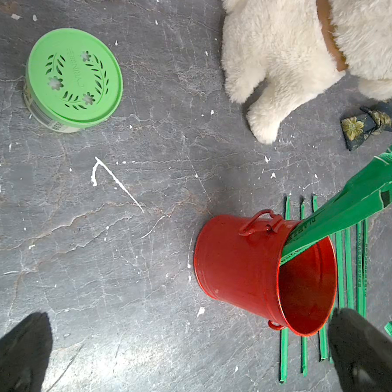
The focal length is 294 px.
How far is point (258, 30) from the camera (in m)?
0.322
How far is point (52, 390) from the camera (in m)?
0.234
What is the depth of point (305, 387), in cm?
42.3
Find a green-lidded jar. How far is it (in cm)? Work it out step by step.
Location: (73, 80)
Edges: (25, 80), (122, 80)
Span in the image = 122 - 25 = 97 px
Physical span ~ 6.8 cm
Distance from the camera = focal length * physical span / span in the image = 294 * 6.8 / 97 = 20.6 cm
